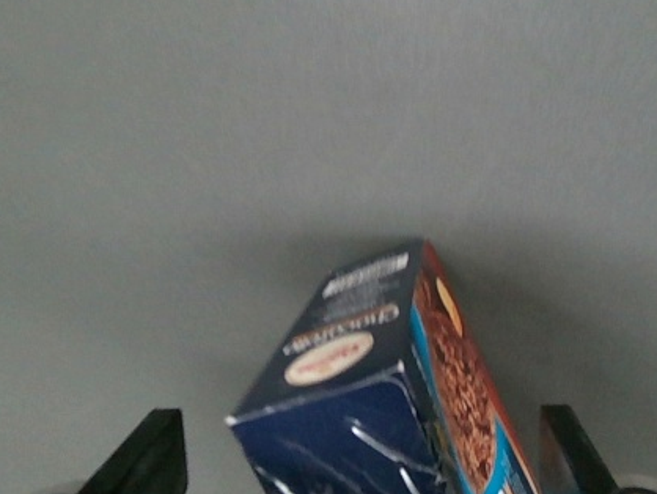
**I'm trying to tell which is farther from the camera, point (84, 472) or point (577, 283).**
That's point (84, 472).

**Report the depth value at the cookie box at (384, 433).**
The camera is 0.124 m from the cookie box at (384, 433).

**Taking 0.31 m as the threshold, is point (324, 249) beyond it from the camera?**
no

**Which one is closer up, point (233, 361) or point (407, 312)?**
Point (407, 312), it seems.

